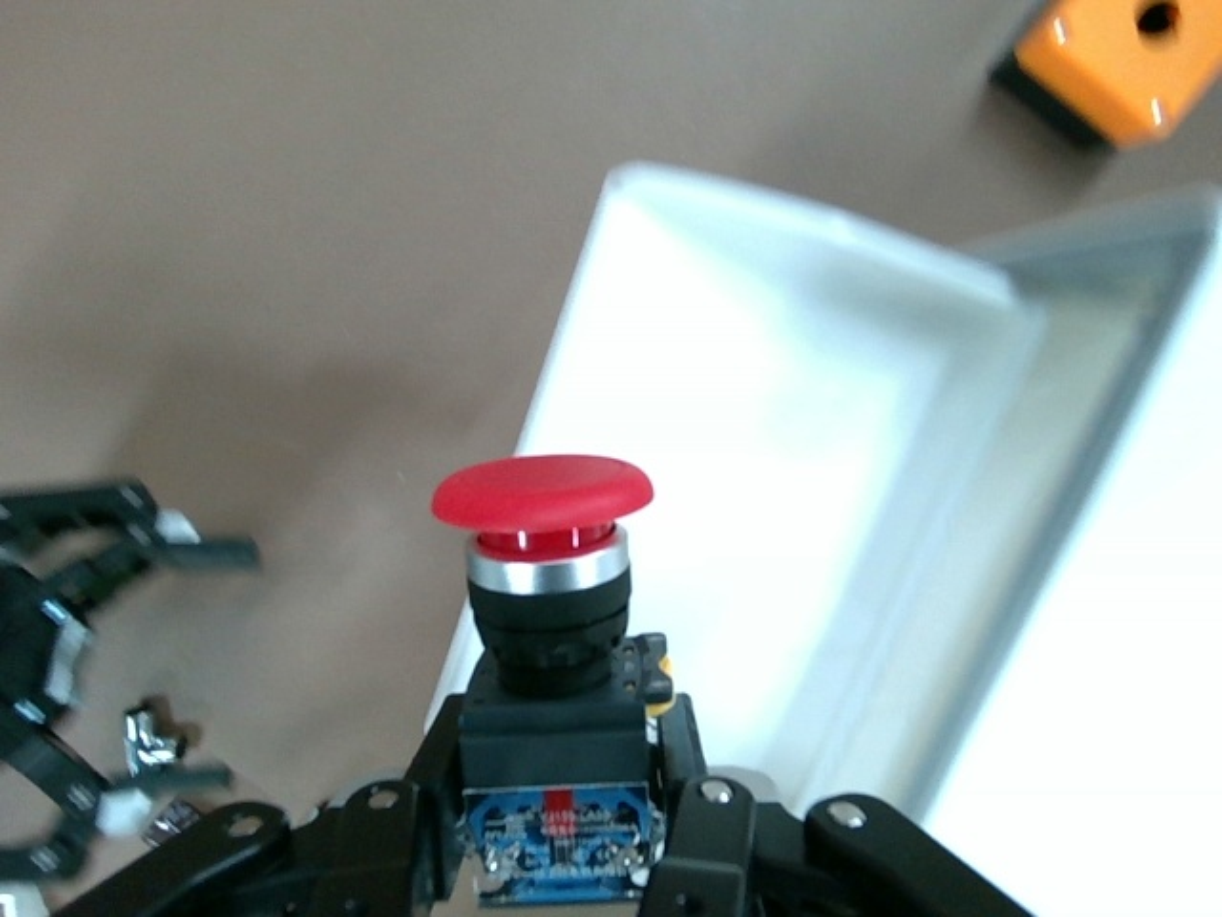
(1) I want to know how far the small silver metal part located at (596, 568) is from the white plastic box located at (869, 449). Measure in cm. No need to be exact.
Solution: roughly 27 centimeters
